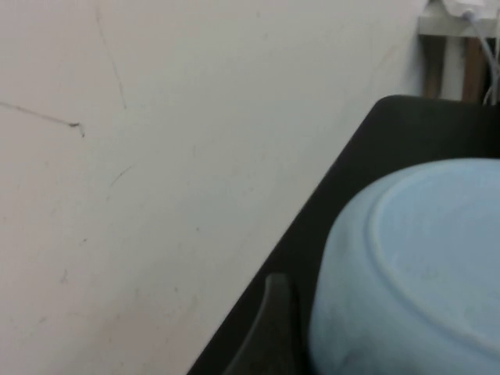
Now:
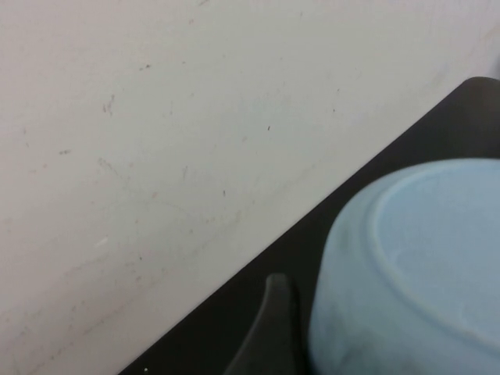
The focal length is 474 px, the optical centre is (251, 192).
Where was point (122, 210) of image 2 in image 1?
[93, 340]
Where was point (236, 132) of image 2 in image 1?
[170, 246]
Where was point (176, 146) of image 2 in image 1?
[123, 278]
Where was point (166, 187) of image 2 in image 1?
[124, 310]
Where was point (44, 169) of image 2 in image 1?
[27, 339]
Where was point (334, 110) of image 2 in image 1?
[252, 191]
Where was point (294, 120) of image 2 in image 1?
[218, 214]
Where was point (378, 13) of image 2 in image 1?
[264, 110]
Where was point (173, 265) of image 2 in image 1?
[149, 360]
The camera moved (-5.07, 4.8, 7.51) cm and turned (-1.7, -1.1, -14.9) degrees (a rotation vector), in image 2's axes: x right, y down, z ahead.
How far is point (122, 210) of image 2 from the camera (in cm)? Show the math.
In image 1: (93, 340)
Lens distortion: small
Corrected for the turn = (93, 340) rotated by (1.7, 1.1, 14.9) degrees = (74, 280)
Shift in y = 280 - 210 = 70 px
Pixels from centre = 280 - 192 = 88 px
Depth = (focal length · move down - pixels from centre · move ahead) / shift = (474 · 4.8 - 88 · 7.51) / 70 = (2275.2 - 660.88) / 70 = 1614.32 / 70 = 23.1 cm
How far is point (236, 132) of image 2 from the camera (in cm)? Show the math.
In image 1: (170, 246)
Lens distortion: small
Corrected for the turn = (170, 246) rotated by (1.7, 1.1, 14.9) degrees = (170, 210)
Shift in y = 210 - 132 = 78 px
Pixels from centre = 210 - 192 = 18 px
Depth = (focal length · move down - pixels from centre · move ahead) / shift = (474 · 4.8 - 18 · 7.51) / 78 = (2275.2 - 135.18) / 78 = 2140.02 / 78 = 27.4 cm
